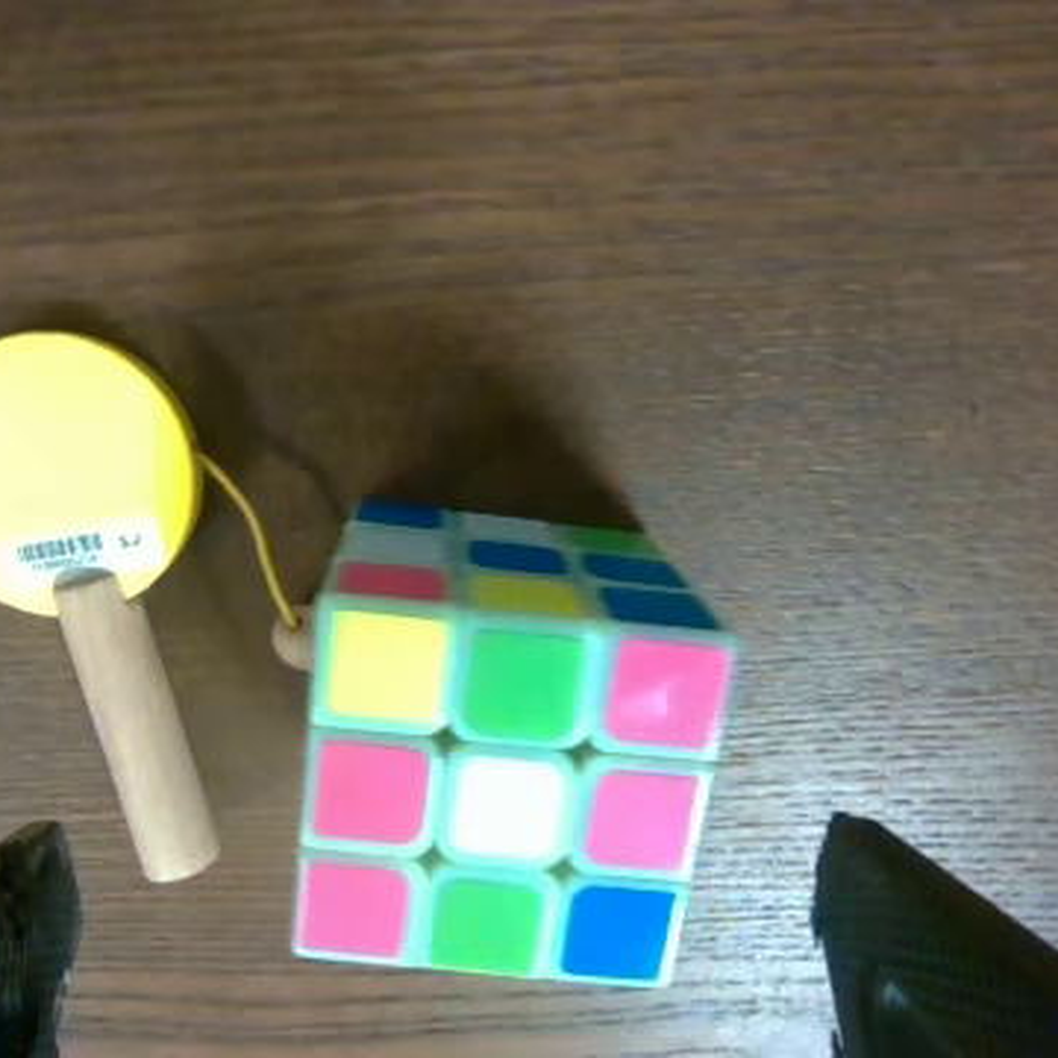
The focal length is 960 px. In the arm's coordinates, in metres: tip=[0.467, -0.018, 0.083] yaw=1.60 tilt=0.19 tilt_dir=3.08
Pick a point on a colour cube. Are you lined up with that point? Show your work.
Colour cube: pixel (521, 689)
Spot straight below the gripper: (419, 722)
Offset right in the image ≈ 0.013 m
Offset up in the image ≈ 0.005 m
Image right, in the arm's axes = (cos(yaw), sin(yaw)) = (cos(1.60), sin(1.60)) = (-0.029, 1.000)
Image up, in the arm's axes = (-sin(yaw), cos(yaw)) = (-1.000, -0.029)
Move = offset right × image right + offset up × image up = 0.013 × (-0.029, 1.000) + 0.005 × (-1.000, -0.029) = (-0.005, 0.013) m
Goal = tip + move = (0.467, -0.018) + (-0.005, 0.013) = (0.462, -0.005) m
Distance to move = √((-0.005)² + 0.013²) = 0.014 m
Lined up (within 0.02 m)? 0.014 < 0.02, so yes
